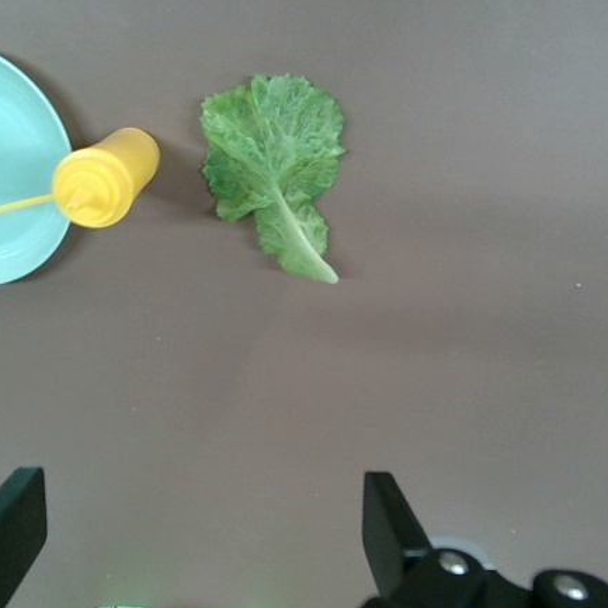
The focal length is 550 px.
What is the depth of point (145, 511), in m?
0.581
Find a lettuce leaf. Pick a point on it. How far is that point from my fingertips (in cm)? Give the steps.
Where the fingertips would meet: at (209, 483), depth ≈ 16.4 cm
Lettuce leaf: at (271, 128), depth ≈ 42.3 cm
Forward = object depth − fingertip depth = 42.3 − 16.4 = 25.9 cm
Right of the fingertips ≈ 3.2 cm
Down from the fingertips ≈ -18.2 cm
Straight-line distance = √(forward² + right² + down²) = √(25.9² + 3.2² + (-18.2)²) = 31.8 cm
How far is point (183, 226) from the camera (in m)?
0.469
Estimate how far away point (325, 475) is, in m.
0.555
